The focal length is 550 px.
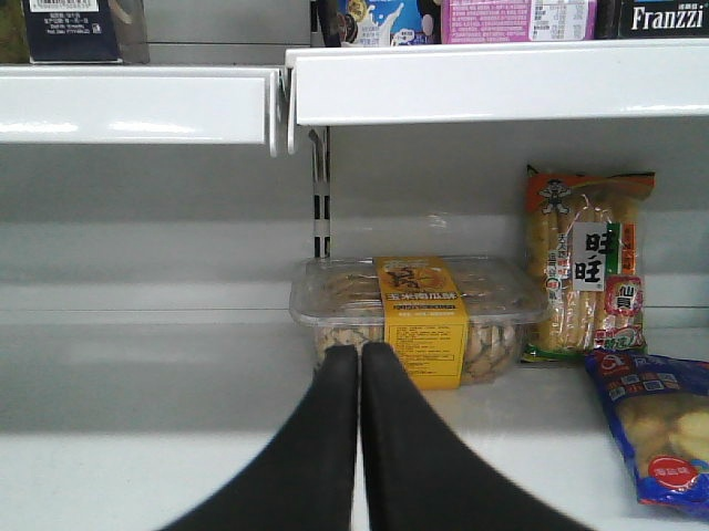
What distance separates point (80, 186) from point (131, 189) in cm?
5.5

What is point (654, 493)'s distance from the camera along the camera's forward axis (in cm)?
36.6

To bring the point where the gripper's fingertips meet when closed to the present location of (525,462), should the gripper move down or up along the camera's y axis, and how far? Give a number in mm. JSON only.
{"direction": "down", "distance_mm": 139}

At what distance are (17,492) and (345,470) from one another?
1.457 feet

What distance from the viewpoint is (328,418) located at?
0.09 meters

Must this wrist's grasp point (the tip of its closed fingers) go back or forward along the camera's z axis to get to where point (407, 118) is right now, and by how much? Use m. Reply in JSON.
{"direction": "forward", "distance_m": 0.102}

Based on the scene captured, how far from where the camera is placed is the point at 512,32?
0.32 metres

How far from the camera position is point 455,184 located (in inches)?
23.79

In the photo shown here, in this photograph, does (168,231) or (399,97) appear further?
(168,231)

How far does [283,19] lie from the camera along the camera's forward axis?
0.55 m

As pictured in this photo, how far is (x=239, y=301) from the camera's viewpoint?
25.56 inches

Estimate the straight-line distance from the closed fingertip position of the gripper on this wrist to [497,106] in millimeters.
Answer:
147

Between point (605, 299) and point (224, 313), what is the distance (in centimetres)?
42.0

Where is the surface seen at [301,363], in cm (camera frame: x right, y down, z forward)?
(-5.7, 12.3, 57.8)

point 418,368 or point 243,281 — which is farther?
point 243,281

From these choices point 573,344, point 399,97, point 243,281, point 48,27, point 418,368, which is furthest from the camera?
point 243,281

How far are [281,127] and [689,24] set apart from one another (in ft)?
0.72

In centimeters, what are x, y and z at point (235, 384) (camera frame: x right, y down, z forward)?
(-11.9, 13.5, 53.9)

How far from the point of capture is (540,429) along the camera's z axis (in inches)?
18.52

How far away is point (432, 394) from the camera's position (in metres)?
0.51

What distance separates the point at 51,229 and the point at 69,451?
0.909 ft

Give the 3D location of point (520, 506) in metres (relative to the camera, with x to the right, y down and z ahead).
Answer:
(0.018, 0.029, 0.062)

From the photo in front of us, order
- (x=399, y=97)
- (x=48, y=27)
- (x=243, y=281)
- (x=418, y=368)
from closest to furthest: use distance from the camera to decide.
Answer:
(x=399, y=97), (x=48, y=27), (x=418, y=368), (x=243, y=281)

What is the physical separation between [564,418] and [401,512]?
18.75 inches

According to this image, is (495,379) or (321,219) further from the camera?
(321,219)

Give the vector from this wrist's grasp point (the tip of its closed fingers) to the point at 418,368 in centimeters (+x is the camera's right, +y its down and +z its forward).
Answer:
(5.7, 8.2, 38.2)

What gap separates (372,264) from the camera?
59.1cm
